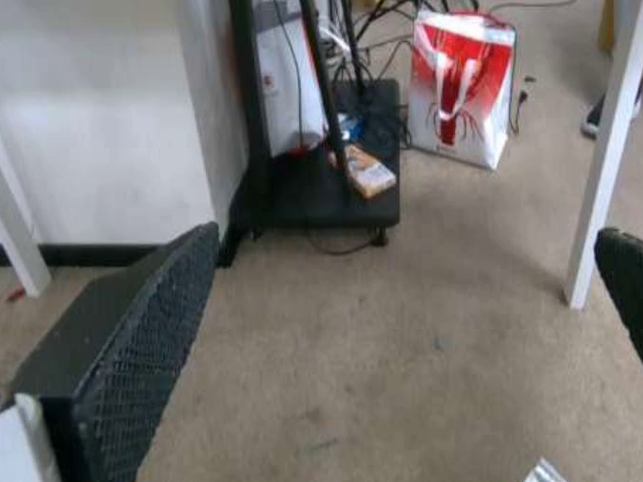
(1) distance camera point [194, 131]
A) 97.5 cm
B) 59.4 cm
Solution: A) 97.5 cm
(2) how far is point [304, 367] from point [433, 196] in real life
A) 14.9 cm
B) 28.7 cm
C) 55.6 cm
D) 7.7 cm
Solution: C) 55.6 cm
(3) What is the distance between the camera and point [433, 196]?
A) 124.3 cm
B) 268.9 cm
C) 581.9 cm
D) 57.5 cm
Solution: A) 124.3 cm
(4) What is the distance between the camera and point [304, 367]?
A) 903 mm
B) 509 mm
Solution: A) 903 mm
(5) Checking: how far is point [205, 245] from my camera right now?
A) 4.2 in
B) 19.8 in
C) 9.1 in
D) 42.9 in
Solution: A) 4.2 in
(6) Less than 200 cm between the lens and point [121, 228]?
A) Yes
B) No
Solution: A) Yes
